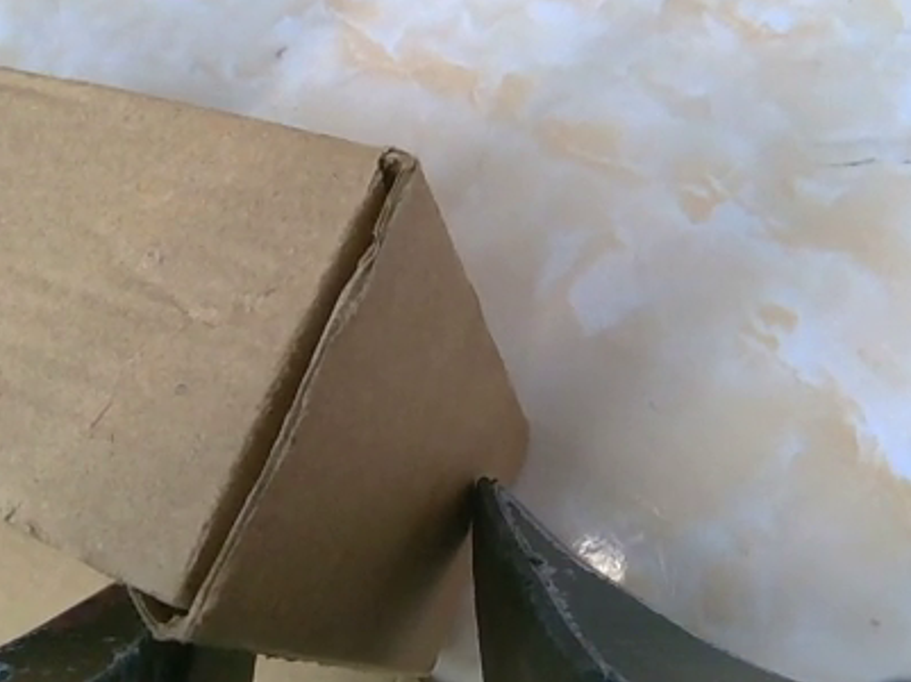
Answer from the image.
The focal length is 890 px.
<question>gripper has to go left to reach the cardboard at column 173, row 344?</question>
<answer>Yes.</answer>
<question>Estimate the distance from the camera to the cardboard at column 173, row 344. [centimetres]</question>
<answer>8.7 centimetres.</answer>
